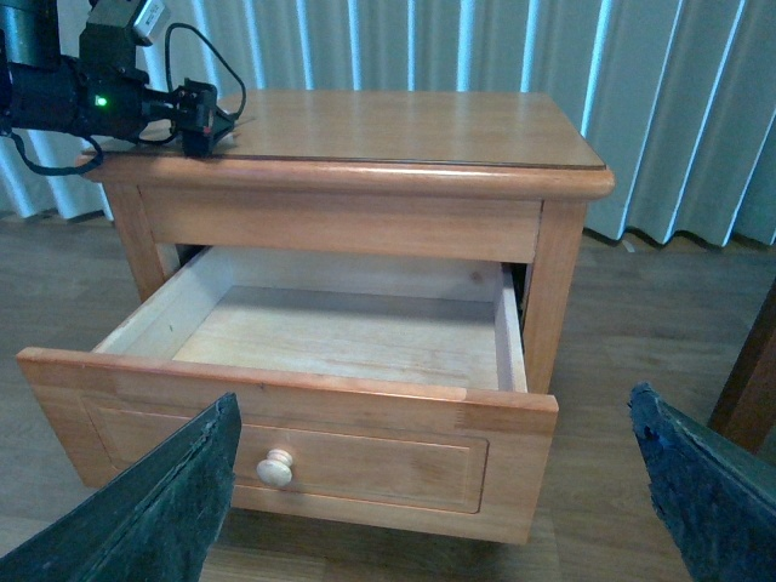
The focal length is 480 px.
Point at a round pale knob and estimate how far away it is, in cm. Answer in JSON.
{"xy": [273, 469], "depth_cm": 32.8}
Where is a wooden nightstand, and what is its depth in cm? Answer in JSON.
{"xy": [367, 221], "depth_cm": 43.8}
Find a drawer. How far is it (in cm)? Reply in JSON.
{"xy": [372, 369], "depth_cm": 48.4}
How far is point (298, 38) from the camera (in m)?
1.170
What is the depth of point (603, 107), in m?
1.191
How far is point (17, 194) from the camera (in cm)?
145.7
